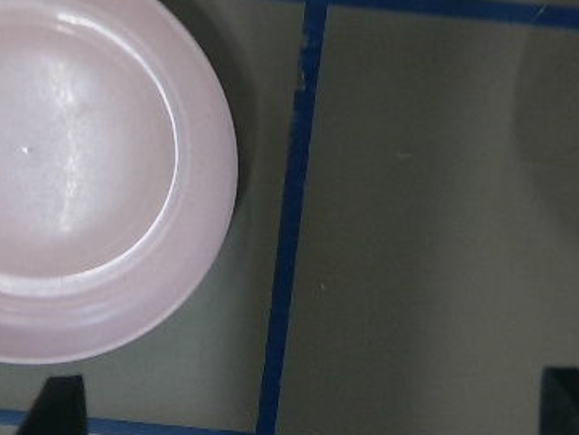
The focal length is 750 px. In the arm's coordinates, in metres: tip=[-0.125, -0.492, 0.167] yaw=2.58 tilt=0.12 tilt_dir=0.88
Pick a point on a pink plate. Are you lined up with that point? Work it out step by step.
Pink plate: at (15, 140)
Going straight down, the gripper lands at: (284, 143)
Offset right in the image ≈ -0.130 m
Offset up in the image ≈ 0.003 m
Image right, in the arm's axes = (cos(yaw), sin(yaw)) = (cos(2.58), sin(2.58)) = (-0.846, 0.533)
Image up, in the arm's axes = (-sin(yaw), cos(yaw)) = (-0.533, -0.846)
Move = offset right × image right + offset up × image up = -0.130 × (-0.846, 0.533) + 0.003 × (-0.533, -0.846) = (0.108, -0.072) m
Target = tip + move = (-0.125, -0.492) + (0.108, -0.072) = (-0.017, -0.564) m
Distance to move = √(0.108² + (-0.072)²) = 0.130 m
Lined up (within 0.02 m)? 0.130 ≥ 0.02, so no
